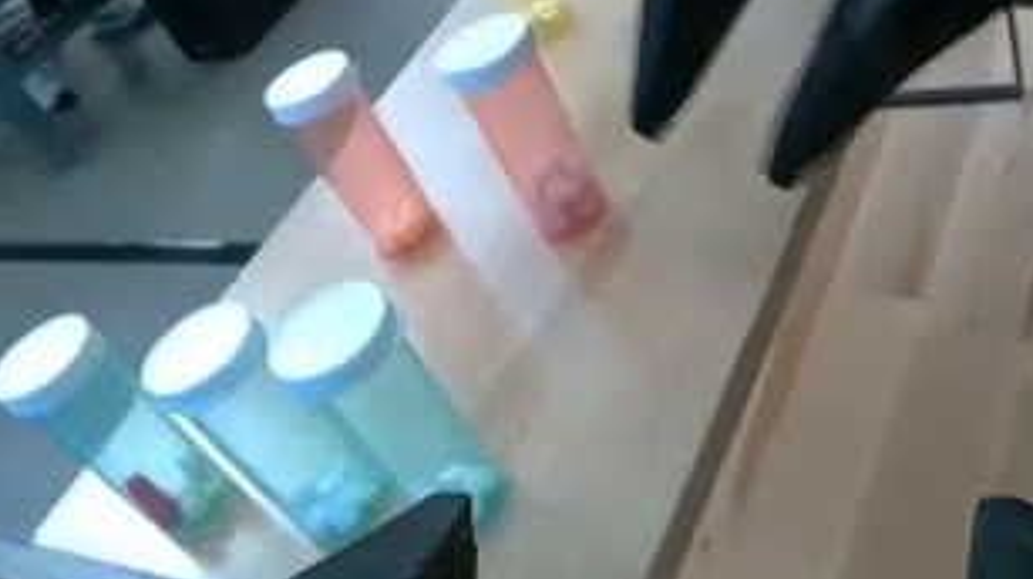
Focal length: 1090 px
Edge to edge, the pink bottle at pixel column 492, row 69 spans 2.3cm.
The span of the white cap at pixel column 338, row 334 from edge to edge is 2.6cm.
Given the white cap at pixel column 338, row 334 and the pink bottle at pixel column 492, row 69, the farther one from the lens is the pink bottle.
The distance separating the white cap at pixel column 338, row 334 and the pink bottle at pixel column 492, row 69 is roughly 9.0cm.
